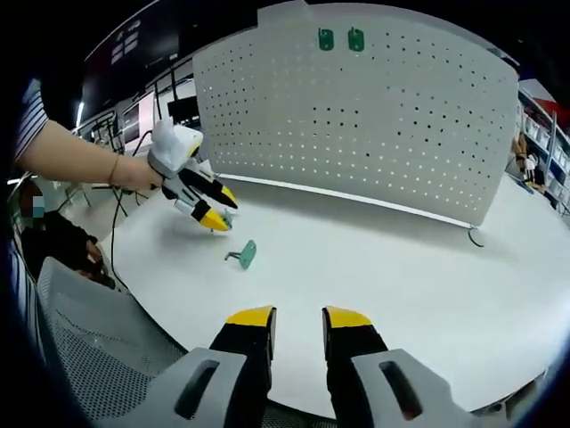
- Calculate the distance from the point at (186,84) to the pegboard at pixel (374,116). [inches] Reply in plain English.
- A string stretched from the point at (186,84) to the pegboard at pixel (374,116) would measure 207.0 inches.
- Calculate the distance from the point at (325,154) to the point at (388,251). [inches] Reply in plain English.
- A string stretched from the point at (325,154) to the point at (388,251) would measure 8.3 inches.
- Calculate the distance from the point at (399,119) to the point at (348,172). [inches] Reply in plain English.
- A string stretched from the point at (399,119) to the point at (348,172) would measure 5.7 inches.
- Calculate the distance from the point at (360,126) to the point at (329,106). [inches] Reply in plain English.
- A string stretched from the point at (360,126) to the point at (329,106) would measure 2.5 inches.
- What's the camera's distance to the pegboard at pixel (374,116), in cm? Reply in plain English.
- From where the picture was taken, the pegboard at pixel (374,116) is about 26.3 centimeters away.
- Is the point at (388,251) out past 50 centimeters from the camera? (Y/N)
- N
